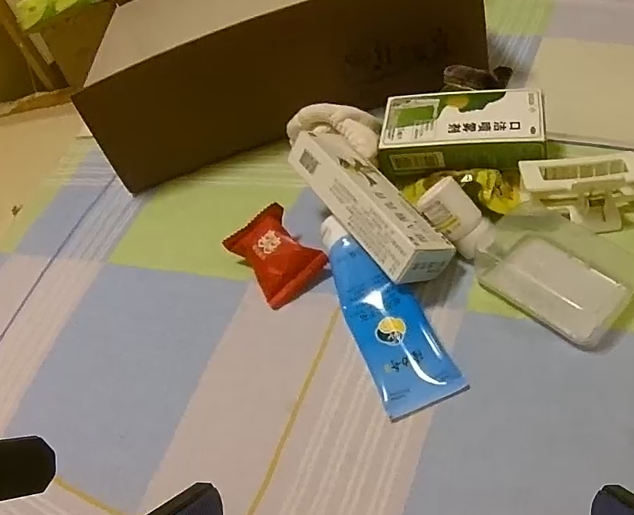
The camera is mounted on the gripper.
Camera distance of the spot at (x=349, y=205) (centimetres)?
I'd estimate 35.2 centimetres.
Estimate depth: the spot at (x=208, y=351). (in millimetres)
The camera is 364 millimetres from the spot at (x=208, y=351).
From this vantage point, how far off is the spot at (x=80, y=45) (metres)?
Approximately 1.367 metres.
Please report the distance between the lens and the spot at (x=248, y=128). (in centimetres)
Estimated at 49.2 centimetres.
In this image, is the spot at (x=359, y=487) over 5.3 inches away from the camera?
yep
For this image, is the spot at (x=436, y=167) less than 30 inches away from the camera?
yep
